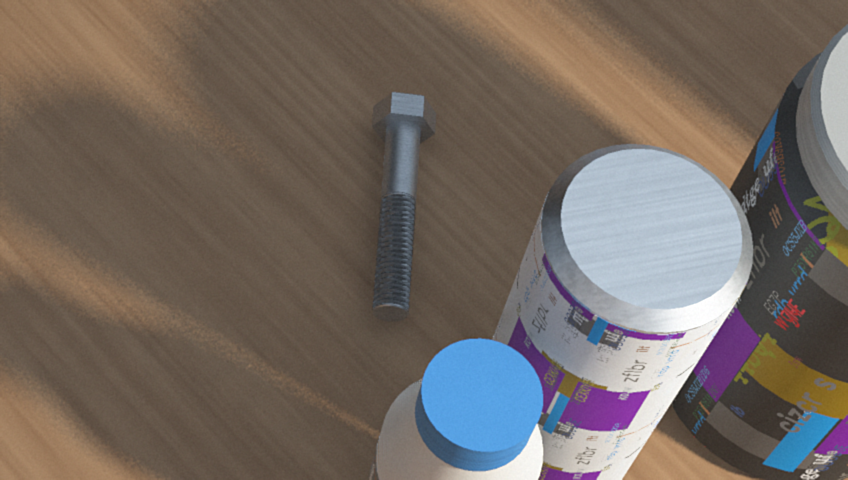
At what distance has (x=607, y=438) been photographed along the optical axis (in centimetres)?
44.3

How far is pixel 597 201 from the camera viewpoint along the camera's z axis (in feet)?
1.305

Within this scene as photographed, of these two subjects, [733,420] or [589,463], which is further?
[733,420]

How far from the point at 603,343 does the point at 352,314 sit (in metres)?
0.145

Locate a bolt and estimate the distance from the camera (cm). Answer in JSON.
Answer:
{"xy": [398, 197], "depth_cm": 53.2}

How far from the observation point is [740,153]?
57.6 centimetres

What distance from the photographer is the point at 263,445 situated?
1.635ft

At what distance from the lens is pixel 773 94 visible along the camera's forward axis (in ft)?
1.938

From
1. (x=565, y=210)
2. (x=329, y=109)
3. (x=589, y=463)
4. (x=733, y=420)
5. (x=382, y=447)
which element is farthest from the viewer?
(x=329, y=109)

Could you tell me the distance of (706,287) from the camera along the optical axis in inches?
15.35

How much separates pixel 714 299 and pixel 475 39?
0.220 m

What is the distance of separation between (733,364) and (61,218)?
218mm

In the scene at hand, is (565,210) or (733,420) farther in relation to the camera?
(733,420)

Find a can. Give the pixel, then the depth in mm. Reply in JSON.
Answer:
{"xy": [622, 299], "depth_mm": 385}

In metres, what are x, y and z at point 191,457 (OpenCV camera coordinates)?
(-0.070, 0.066, 0.494)

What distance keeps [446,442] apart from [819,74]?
131mm

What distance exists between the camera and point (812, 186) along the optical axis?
0.411m

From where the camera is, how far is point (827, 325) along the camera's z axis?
42.8 centimetres

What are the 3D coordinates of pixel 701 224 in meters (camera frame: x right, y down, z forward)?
(0.068, -0.004, 0.398)
